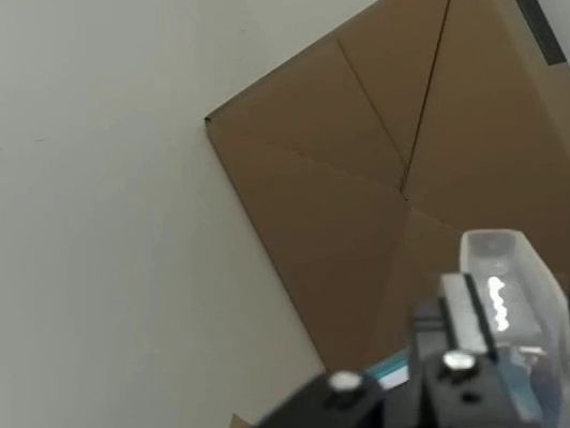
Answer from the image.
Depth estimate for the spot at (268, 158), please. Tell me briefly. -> Estimated at 1314 mm.
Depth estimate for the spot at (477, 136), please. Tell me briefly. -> Estimated at 1106 mm.
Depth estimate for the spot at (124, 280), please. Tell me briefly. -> Estimated at 1085 mm.
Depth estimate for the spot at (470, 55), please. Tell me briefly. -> Estimated at 1077 mm.
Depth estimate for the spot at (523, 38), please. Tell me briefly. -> Estimated at 1101 mm.
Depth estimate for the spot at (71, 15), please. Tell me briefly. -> Estimated at 1218 mm.
